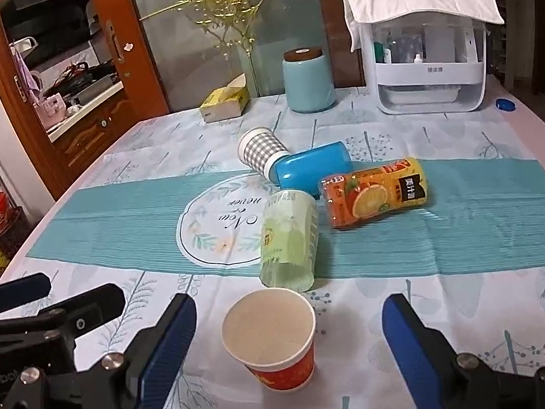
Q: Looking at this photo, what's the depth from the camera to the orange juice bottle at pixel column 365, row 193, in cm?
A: ~35 cm.
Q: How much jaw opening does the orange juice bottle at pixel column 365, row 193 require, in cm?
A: ~6 cm.
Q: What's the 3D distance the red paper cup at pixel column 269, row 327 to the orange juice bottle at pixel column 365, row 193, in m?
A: ~0.20 m.
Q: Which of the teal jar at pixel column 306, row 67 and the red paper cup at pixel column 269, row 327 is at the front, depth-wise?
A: The red paper cup.
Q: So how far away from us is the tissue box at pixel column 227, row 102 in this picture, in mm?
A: ~711 mm.
